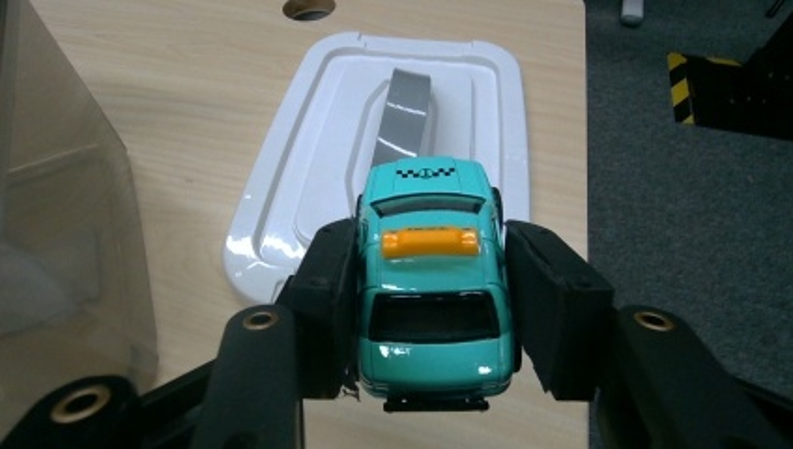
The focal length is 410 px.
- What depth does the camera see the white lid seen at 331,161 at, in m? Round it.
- Approximately 0.26 m
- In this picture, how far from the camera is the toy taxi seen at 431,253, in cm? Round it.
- Approximately 9 cm
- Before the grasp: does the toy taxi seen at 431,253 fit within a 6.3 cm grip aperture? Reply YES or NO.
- YES
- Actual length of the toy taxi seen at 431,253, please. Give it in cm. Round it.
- Approximately 6 cm
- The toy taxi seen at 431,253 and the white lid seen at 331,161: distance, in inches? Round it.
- Approximately 7 in
